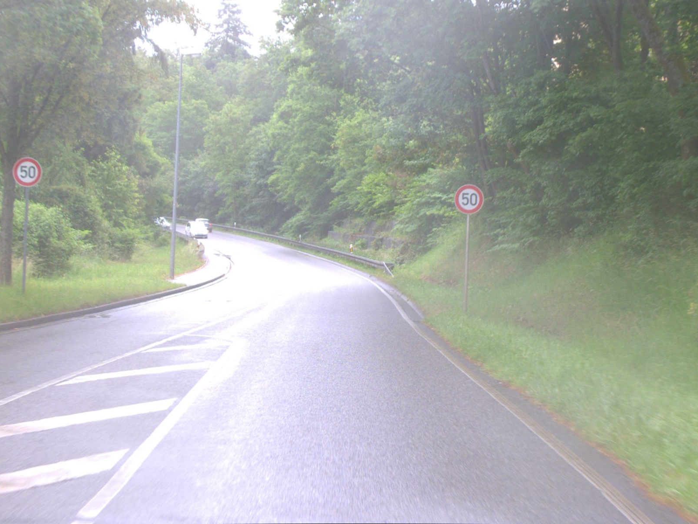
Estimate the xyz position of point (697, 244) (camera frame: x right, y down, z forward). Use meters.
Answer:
(6.99, -0.34, 29.97)

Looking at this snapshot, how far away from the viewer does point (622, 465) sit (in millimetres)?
10411

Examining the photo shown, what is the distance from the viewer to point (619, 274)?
3544 cm

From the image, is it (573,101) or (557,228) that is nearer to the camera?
(573,101)

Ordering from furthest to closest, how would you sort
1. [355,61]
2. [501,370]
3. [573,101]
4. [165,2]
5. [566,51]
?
1. [355,61]
2. [566,51]
3. [573,101]
4. [165,2]
5. [501,370]

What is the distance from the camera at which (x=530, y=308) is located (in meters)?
36.4

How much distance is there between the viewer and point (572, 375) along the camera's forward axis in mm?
14953

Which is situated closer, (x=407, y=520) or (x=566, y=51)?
(x=407, y=520)

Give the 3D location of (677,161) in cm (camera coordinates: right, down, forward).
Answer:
(716, -217, 3259)

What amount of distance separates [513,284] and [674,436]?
118ft

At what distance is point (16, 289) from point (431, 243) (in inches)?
1681

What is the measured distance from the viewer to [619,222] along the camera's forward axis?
42.2m

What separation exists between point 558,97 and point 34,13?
20.8 meters

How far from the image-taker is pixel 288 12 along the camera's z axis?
54.6m

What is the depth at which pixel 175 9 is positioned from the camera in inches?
1446

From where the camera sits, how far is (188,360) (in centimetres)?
1908

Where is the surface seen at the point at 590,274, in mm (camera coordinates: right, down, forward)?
(5995, 319, 37179)

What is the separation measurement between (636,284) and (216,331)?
8696 millimetres

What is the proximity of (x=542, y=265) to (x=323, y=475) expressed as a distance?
37.0 metres

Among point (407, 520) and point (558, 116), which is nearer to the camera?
point (407, 520)

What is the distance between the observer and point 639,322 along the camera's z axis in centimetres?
2718

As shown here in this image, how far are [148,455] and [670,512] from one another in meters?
3.80

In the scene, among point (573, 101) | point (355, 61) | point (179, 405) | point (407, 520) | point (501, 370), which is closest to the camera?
point (407, 520)
